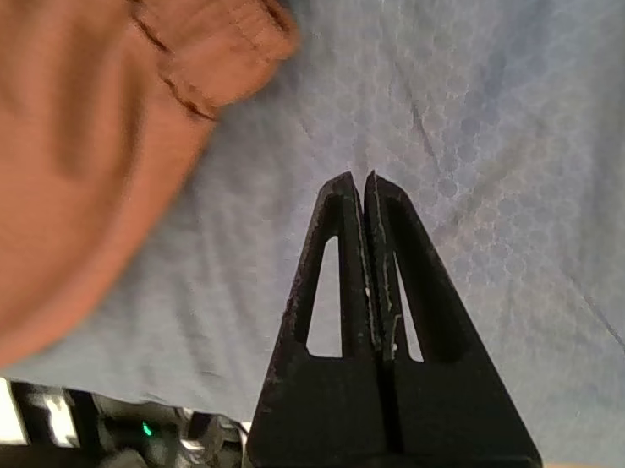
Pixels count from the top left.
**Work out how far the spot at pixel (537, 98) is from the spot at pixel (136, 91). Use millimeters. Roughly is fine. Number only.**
138

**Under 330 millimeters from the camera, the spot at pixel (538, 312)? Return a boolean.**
True

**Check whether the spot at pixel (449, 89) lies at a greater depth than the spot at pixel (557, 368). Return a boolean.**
False

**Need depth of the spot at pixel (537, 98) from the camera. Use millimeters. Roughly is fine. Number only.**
176

